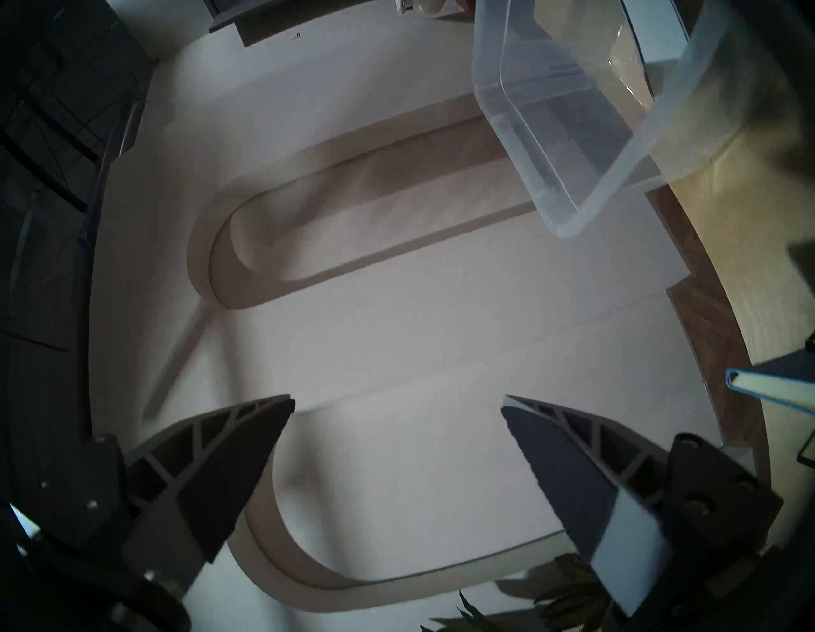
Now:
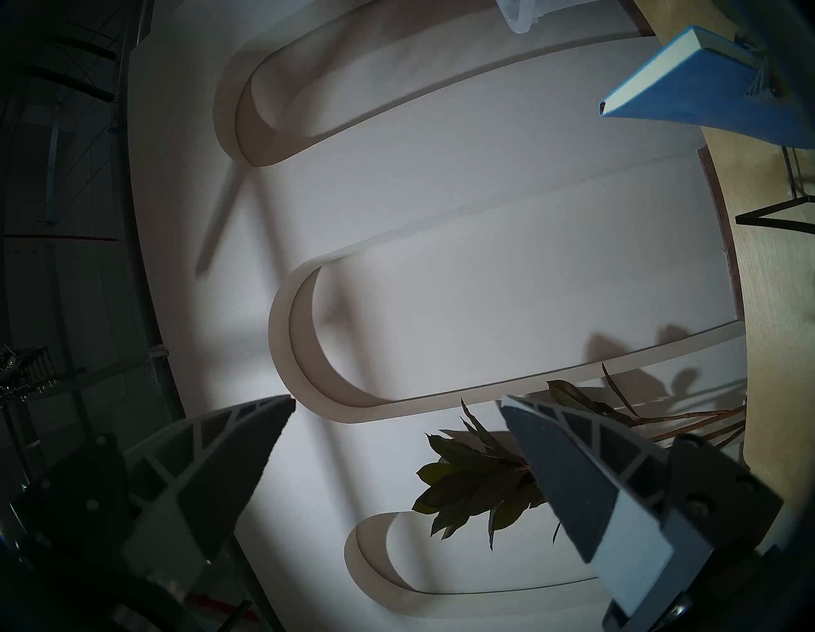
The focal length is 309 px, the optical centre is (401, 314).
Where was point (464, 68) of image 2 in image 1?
[440, 226]
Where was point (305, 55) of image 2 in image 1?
[289, 202]
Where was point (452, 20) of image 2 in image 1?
[429, 181]
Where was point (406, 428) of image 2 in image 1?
[389, 619]
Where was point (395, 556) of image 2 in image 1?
out of view
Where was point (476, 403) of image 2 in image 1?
[474, 586]
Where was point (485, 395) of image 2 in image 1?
[482, 574]
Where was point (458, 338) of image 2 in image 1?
[446, 506]
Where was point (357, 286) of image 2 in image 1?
[327, 443]
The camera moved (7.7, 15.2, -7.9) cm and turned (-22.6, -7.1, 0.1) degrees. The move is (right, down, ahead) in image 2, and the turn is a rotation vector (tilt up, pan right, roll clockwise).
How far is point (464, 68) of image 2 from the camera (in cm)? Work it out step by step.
Match in image 1: (440, 226)
Lens distortion: too large to triangulate
Depth ≈ 131.6 cm
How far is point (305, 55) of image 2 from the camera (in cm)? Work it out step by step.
Match in image 1: (289, 202)
Lens distortion: too large to triangulate
Depth ≈ 150.3 cm
